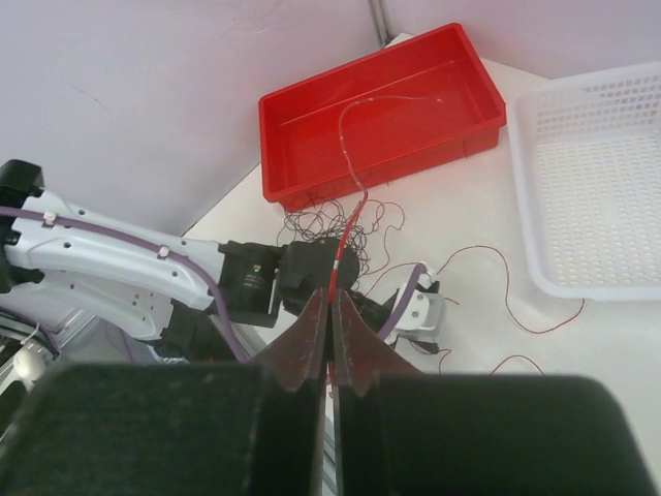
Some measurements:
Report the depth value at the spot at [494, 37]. approximately 30.3 inches
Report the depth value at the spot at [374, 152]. approximately 31.3 inches
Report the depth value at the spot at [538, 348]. approximately 21.1 inches
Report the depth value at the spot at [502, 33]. approximately 29.5 inches
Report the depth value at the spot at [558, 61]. approximately 27.8 inches
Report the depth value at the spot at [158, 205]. approximately 33.7 inches
